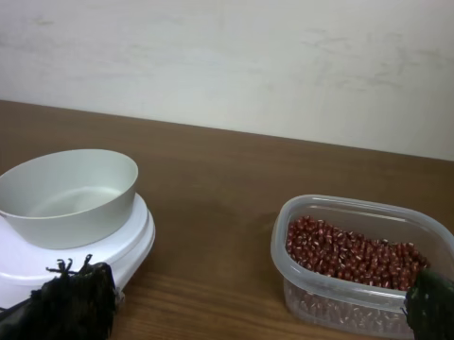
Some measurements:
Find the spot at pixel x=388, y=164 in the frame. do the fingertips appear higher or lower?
The fingertips are lower in the frame.
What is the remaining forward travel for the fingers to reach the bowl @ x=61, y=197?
That'd be 0.210 m.
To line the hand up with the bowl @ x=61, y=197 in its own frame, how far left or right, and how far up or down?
It's 0.220 m left and 0.092 m down in the gripper's frame.
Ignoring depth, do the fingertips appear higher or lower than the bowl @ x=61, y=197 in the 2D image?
In the 2D image, the fingertips appear lower than the bowl @ x=61, y=197.
